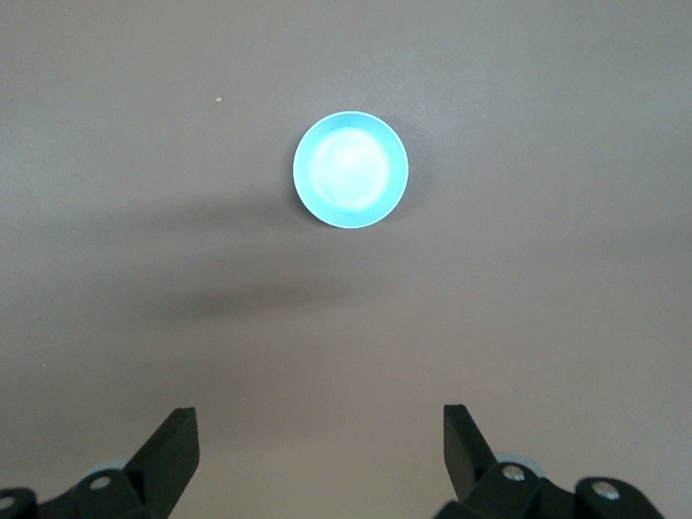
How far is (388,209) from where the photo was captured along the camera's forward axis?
0.460m

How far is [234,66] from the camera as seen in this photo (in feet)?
1.461

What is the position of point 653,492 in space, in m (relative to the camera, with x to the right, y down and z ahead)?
(0.440, 0.334, 0.599)

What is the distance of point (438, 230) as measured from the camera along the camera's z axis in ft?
1.630

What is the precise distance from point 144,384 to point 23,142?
12.22 inches

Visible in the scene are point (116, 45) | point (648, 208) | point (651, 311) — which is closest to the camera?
point (116, 45)

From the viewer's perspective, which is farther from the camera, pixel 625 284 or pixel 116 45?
pixel 625 284

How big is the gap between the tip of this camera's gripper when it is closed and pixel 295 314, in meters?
0.353

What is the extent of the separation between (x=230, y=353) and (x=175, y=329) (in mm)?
73

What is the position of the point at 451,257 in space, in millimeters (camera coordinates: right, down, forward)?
(124, -4, 505)

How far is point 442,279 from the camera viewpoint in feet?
1.676

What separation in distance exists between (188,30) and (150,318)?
327mm

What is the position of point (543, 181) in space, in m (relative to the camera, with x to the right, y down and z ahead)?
(0.228, -0.094, 0.488)

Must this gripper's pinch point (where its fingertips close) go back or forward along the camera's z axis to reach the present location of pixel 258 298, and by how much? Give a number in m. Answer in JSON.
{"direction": "forward", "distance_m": 0.342}

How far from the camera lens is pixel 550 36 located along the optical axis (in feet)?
1.483

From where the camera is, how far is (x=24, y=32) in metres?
0.429

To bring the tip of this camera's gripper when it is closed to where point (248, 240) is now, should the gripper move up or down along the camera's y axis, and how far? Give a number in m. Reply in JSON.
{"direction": "up", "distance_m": 0.084}

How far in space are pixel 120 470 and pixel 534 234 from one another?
1.615 feet

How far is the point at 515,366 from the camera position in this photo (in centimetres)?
54.2

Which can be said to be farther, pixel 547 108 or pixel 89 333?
pixel 89 333

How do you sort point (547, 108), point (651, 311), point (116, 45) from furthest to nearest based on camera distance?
point (651, 311), point (547, 108), point (116, 45)

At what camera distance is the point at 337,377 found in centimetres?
53.4

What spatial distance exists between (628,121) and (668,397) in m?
0.374

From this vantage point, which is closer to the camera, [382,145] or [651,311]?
[382,145]

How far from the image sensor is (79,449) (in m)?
0.541

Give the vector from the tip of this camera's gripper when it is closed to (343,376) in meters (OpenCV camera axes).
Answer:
(0.004, 0.088, 0.371)

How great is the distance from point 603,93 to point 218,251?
1.560 ft
